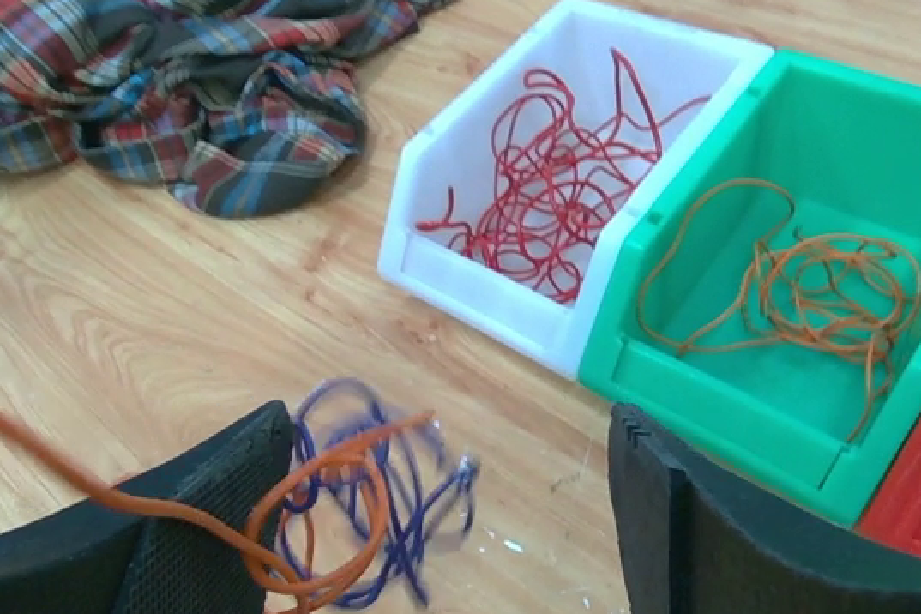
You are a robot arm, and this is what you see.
Prompt: The white bin at pixel x=692, y=60 sits on which side of the fingers, left or right?
Response: right

Prompt: Compute the distance between the fingertips and the plaid cloth at pixel x=156, y=64. A rough figure will do.
Response: 0.41 metres

Prompt: Would a 0.6 metres advance of the TCP along its approach vector fall short of the white bin at pixel x=692, y=60?
Response: no

